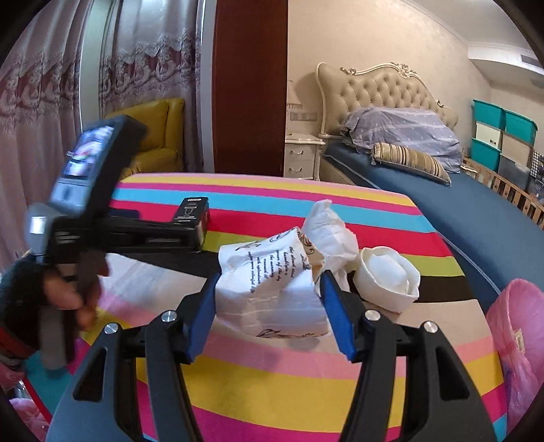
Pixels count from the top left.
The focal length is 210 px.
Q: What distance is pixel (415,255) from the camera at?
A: Looks like 9.7 inches.
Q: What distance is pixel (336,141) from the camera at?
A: Looks like 69.5 inches.
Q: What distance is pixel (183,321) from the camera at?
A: Looks like 2.8 inches.
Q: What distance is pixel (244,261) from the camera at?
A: Looks like 4.4 inches.
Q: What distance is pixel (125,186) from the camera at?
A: Looks like 18.7 inches.
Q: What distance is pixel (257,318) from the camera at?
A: Looks like 3.9 inches.
